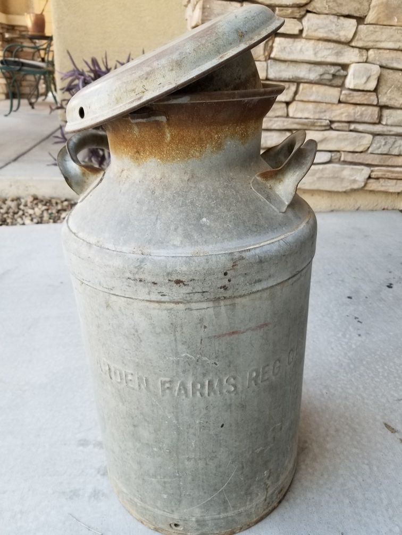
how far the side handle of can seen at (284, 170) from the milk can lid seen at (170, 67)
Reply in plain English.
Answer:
About 0.183 m.
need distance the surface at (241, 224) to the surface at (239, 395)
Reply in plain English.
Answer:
That's roughly 0.208 m.
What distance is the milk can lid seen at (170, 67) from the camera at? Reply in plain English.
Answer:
Looks like 0.650 m.
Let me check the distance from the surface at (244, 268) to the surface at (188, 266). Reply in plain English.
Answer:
I'd say 0.061 m.
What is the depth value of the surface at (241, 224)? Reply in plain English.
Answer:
About 0.720 m from the camera.
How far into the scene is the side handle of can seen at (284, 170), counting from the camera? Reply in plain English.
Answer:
I'd estimate 0.751 m.
